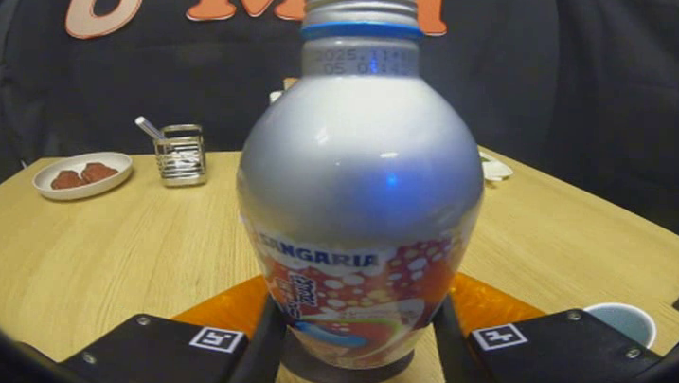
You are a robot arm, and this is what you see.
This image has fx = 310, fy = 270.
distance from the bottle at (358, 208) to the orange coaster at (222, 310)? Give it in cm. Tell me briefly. Close to 7.8 cm.
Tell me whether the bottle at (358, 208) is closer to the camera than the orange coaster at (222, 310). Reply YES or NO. YES
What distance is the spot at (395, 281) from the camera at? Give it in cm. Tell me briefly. Roughly 7.9 cm from the viewpoint.
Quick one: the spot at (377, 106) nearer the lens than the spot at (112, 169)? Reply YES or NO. YES
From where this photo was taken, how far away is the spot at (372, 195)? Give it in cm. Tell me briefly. The spot at (372, 195) sits about 6.6 cm away.
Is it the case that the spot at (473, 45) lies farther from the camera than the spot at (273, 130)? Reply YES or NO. YES
